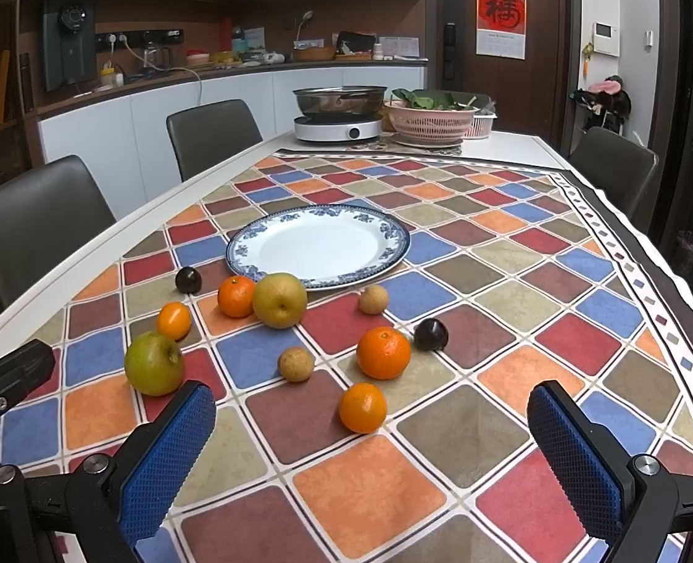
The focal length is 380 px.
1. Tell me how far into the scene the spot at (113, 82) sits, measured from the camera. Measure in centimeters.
124.8 cm
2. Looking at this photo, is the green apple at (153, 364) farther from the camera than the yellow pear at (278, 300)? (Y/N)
N
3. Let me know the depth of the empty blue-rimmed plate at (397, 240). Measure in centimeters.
44.1 cm
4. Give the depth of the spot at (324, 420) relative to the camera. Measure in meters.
0.245 m
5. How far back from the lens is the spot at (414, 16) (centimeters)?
185.2 cm
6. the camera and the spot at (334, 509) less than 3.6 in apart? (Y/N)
N
